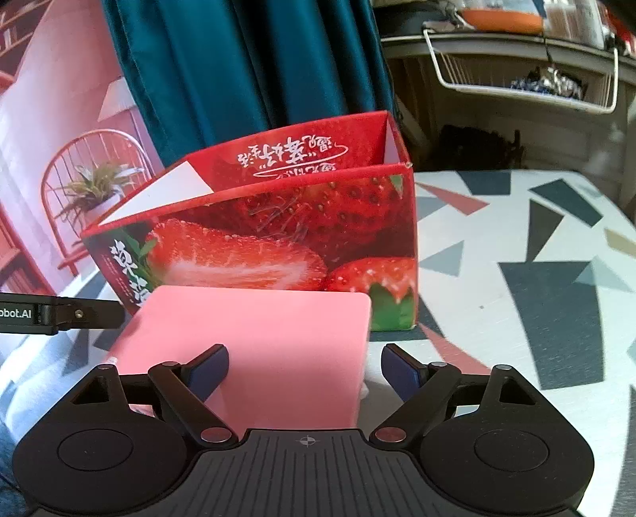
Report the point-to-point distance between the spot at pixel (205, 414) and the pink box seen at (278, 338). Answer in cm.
roughly 8.6 centimetres
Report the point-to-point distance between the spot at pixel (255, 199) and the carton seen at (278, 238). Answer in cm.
roughly 2.9 centimetres
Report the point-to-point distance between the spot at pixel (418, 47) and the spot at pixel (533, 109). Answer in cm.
roughly 56.7 centimetres
